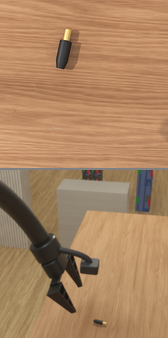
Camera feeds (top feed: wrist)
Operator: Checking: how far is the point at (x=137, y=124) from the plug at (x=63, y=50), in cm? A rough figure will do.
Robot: Around 9 cm
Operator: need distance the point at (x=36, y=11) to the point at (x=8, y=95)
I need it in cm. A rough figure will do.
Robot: Around 8 cm
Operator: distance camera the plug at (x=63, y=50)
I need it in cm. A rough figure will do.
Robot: Around 19 cm
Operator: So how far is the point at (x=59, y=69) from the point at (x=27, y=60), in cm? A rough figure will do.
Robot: Around 3 cm
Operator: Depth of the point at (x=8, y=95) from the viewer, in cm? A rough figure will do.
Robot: Around 21 cm
